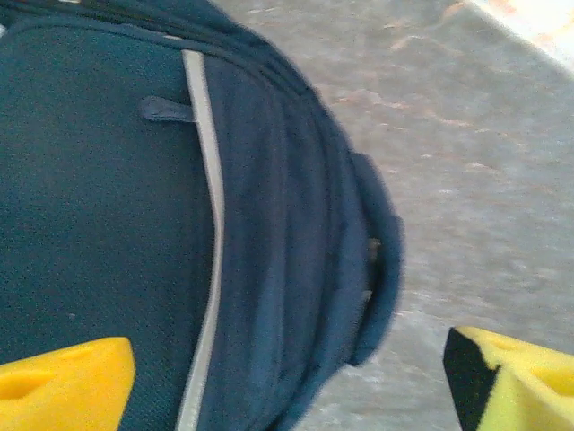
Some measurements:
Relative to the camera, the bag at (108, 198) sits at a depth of 7 inches.
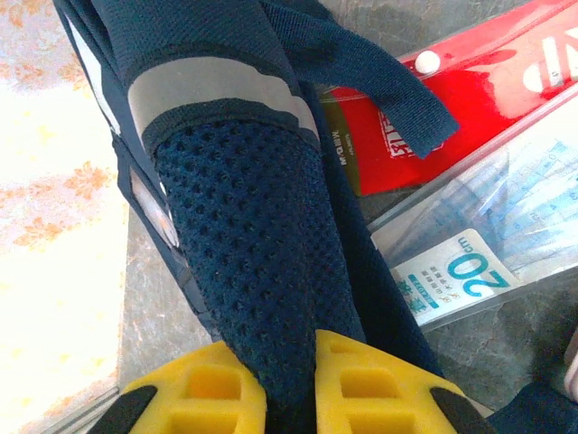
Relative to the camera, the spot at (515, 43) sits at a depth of 7 inches.
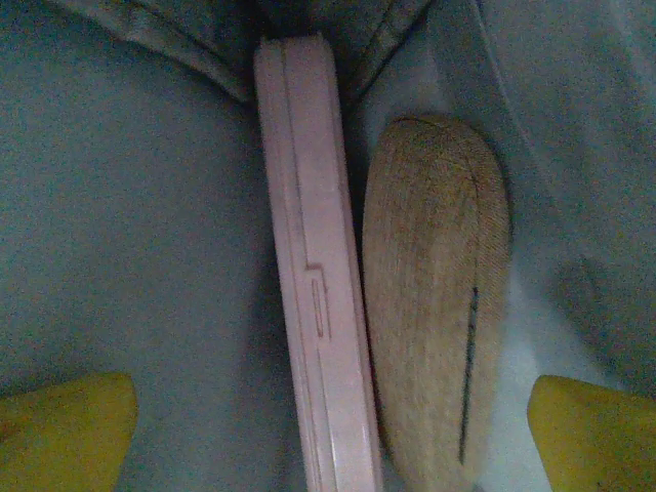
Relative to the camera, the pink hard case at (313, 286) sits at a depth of 6 inches.
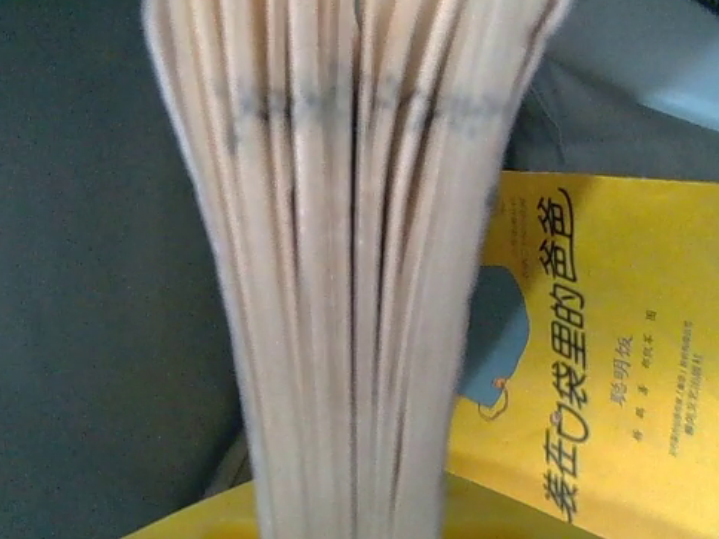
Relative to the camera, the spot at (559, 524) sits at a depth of 3 inches.
